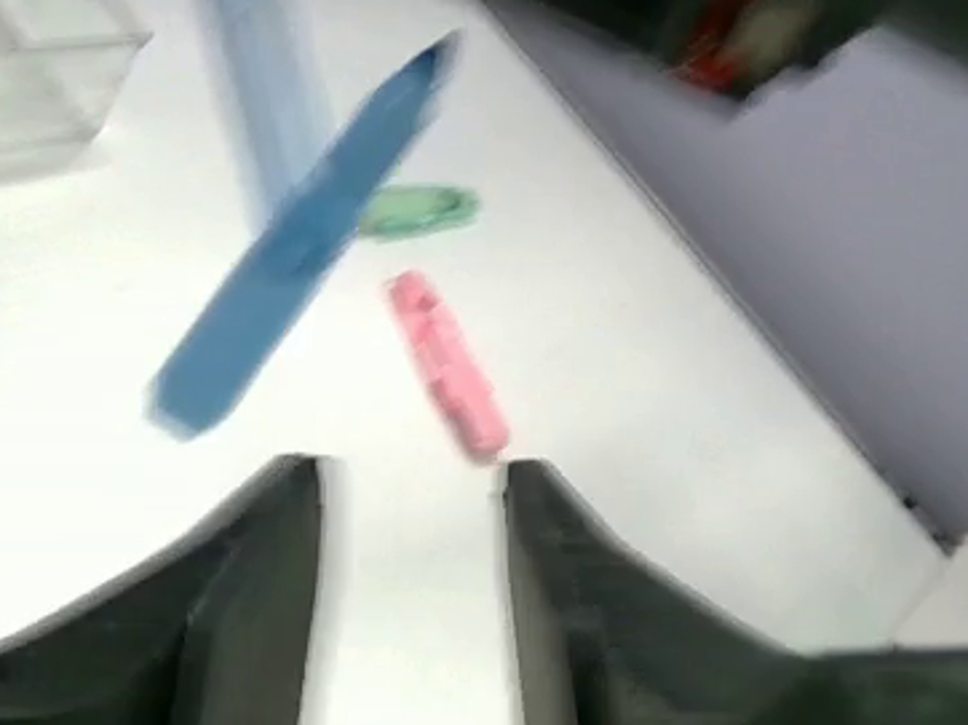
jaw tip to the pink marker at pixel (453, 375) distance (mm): 374
